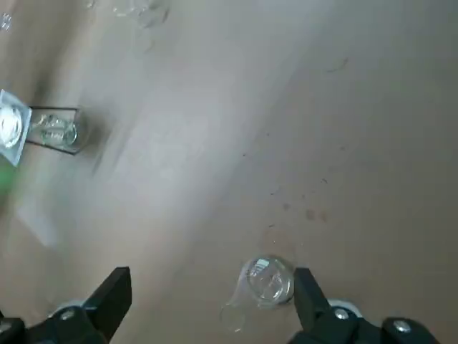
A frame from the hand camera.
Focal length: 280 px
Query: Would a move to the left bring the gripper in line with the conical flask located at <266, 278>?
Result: no
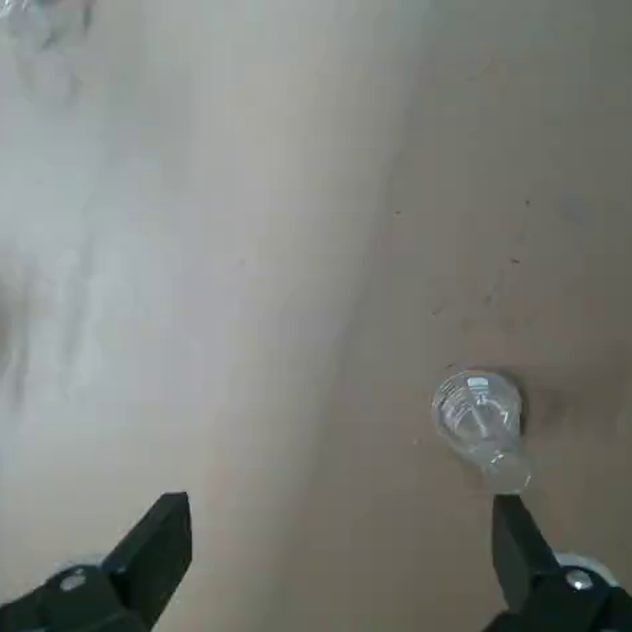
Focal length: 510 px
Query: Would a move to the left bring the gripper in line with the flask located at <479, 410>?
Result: no
